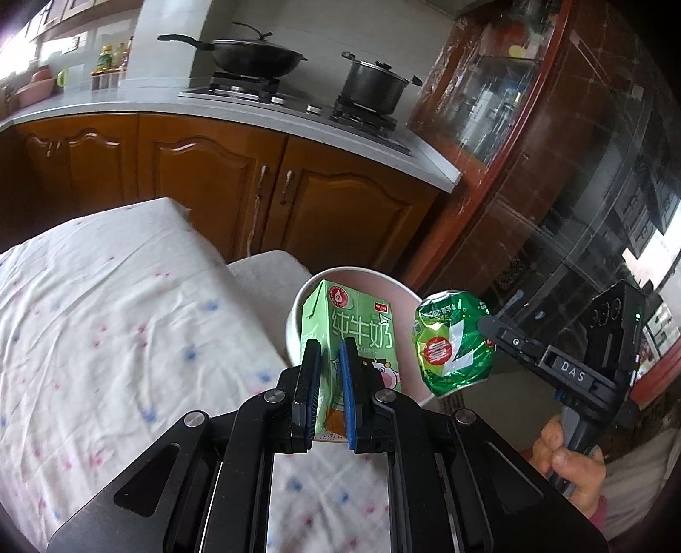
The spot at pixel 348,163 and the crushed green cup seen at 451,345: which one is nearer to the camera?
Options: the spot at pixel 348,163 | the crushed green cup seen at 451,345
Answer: the crushed green cup seen at 451,345
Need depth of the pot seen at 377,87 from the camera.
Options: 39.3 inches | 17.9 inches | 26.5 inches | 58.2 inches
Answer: 26.5 inches
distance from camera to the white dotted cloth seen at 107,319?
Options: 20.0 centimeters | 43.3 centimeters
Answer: 20.0 centimeters
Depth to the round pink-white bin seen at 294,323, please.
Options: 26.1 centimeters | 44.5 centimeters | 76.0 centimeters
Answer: 26.1 centimeters
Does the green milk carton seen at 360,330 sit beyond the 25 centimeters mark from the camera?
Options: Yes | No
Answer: No
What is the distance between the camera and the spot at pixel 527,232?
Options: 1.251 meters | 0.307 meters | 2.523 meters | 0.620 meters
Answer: 0.620 meters
